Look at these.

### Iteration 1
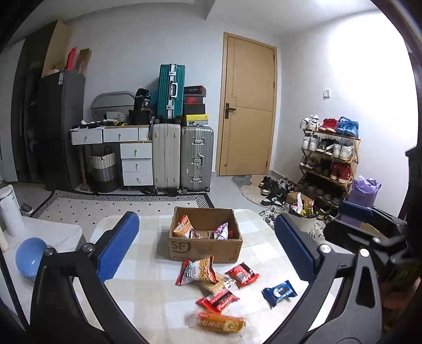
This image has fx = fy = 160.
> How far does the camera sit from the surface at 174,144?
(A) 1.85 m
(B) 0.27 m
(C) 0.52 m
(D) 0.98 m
(A) 1.85 m
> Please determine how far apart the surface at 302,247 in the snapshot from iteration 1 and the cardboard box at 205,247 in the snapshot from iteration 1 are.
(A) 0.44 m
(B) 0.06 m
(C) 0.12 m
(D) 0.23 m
(A) 0.44 m

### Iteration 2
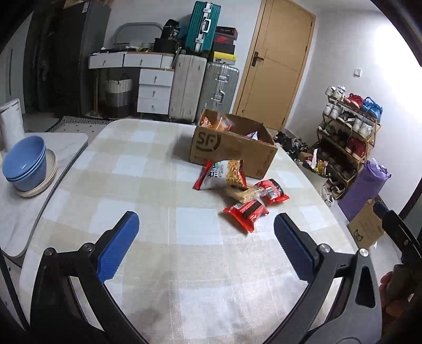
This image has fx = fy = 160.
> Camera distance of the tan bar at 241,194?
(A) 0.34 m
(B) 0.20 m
(A) 0.34 m
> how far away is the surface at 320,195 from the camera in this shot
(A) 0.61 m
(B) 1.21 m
(B) 1.21 m
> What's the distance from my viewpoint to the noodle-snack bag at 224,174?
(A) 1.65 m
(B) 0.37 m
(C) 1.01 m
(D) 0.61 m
(B) 0.37 m

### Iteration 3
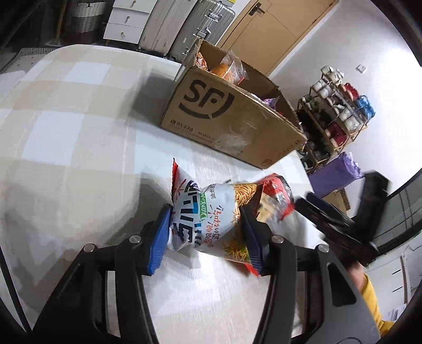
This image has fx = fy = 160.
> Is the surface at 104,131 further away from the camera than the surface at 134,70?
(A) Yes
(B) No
(B) No
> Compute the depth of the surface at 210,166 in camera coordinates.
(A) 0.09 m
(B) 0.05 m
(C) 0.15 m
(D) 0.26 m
(D) 0.26 m
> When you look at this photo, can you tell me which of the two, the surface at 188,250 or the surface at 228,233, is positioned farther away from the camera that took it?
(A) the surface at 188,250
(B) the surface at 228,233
(A) the surface at 188,250

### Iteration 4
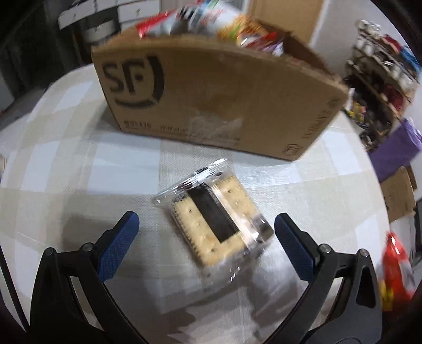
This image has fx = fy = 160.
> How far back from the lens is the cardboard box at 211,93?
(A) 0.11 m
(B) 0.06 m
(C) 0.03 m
(A) 0.11 m
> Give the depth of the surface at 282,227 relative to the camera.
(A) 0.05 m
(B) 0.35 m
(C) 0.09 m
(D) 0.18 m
(C) 0.09 m
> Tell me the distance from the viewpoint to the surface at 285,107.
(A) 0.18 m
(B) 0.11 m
(B) 0.11 m
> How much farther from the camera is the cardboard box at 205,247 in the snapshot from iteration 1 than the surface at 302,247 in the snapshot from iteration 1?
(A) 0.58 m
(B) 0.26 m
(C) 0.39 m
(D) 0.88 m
(C) 0.39 m
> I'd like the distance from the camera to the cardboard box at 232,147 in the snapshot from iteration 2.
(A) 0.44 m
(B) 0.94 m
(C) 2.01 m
(A) 0.44 m
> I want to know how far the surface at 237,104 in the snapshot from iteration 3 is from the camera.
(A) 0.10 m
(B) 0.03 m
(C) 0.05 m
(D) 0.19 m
(D) 0.19 m
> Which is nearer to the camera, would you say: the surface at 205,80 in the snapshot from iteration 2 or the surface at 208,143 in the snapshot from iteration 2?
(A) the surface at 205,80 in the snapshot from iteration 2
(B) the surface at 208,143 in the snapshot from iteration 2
(B) the surface at 208,143 in the snapshot from iteration 2
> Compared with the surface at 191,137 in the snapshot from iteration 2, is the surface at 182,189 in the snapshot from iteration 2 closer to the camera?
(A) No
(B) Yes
(B) Yes
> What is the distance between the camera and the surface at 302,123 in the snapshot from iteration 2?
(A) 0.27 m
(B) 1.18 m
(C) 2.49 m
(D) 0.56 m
(C) 2.49 m
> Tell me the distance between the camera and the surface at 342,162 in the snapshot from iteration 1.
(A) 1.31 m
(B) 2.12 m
(A) 1.31 m
